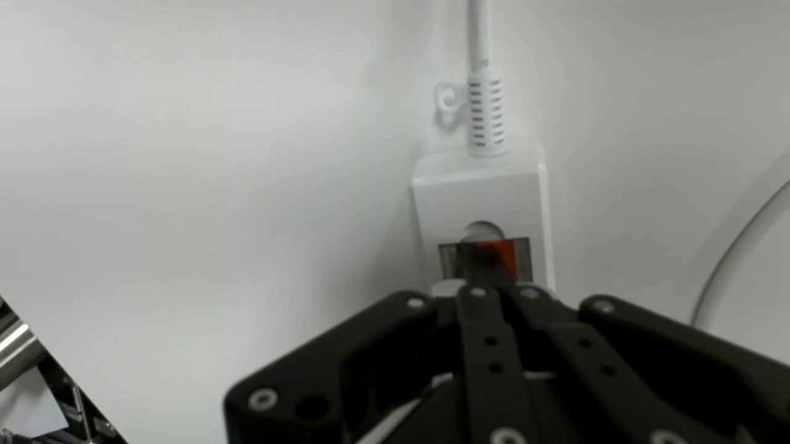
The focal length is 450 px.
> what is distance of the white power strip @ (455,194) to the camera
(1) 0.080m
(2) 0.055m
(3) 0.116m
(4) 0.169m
(4)
